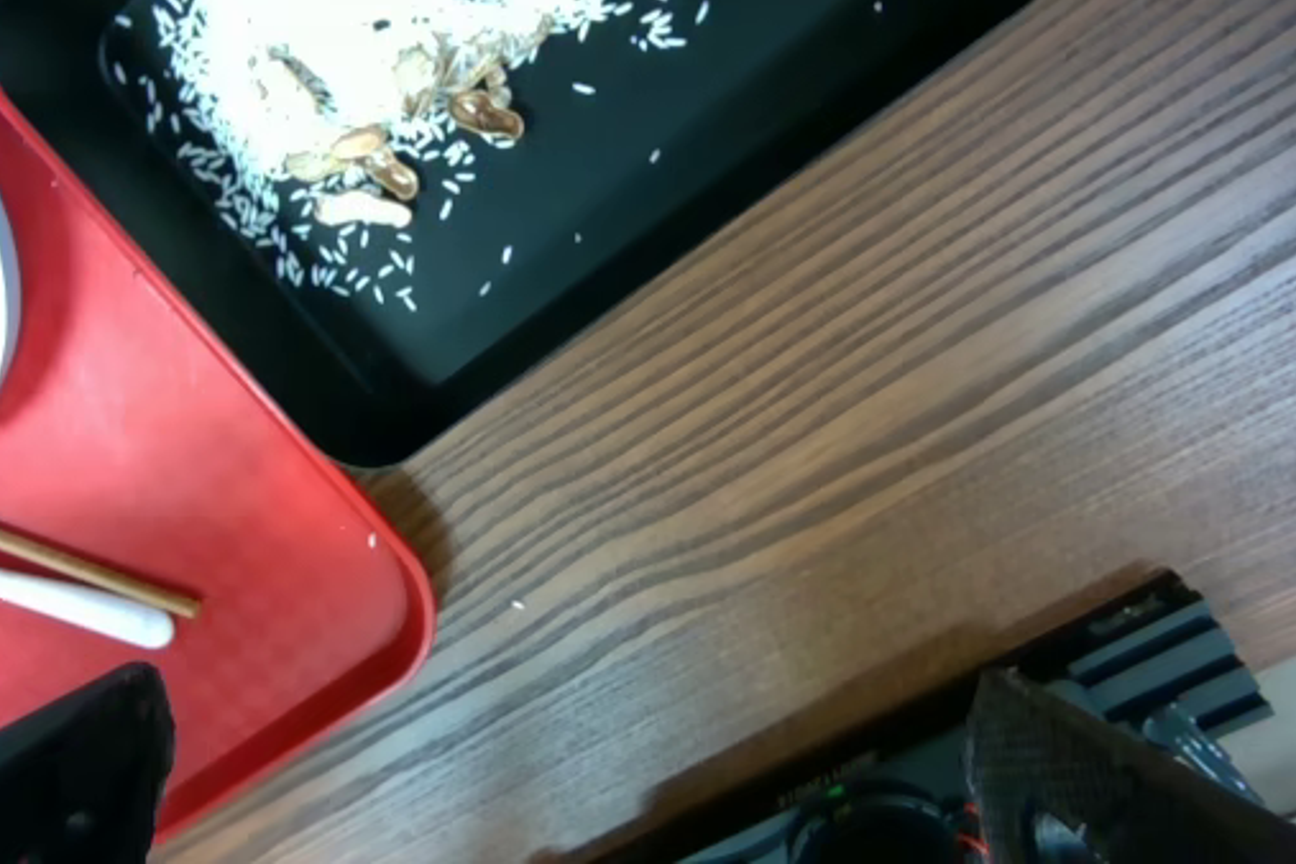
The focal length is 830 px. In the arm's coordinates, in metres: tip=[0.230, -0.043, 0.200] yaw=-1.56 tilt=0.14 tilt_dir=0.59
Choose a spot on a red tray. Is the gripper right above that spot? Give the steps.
Red tray: pixel (134, 458)
Spot straight below the gripper: (615, 316)
Error right in the picture ≈ -0.193 m
Error up in the picture ≈ -0.063 m
Picture right, in the arm's axes = (cos(yaw), sin(yaw)) = (cos(-1.56), sin(-1.56)) = (0.011, -1.000)
Picture up, in the arm's axes = (-sin(yaw), cos(yaw)) = (1.000, 0.011)
Move = error right · picture right + error up · picture up = -0.193 · (0.011, -1.000) + (-0.063) · (1.000, 0.011) = (-0.065, 0.192) m
Target = tip + move = (0.230, -0.043) + (-0.065, 0.192) = (0.165, 0.149) m
Length of the move = √((-0.065)² + 0.192²) = 0.203 m
Lined up (within 0.02 m)? 0.203 ≥ 0.02, so no
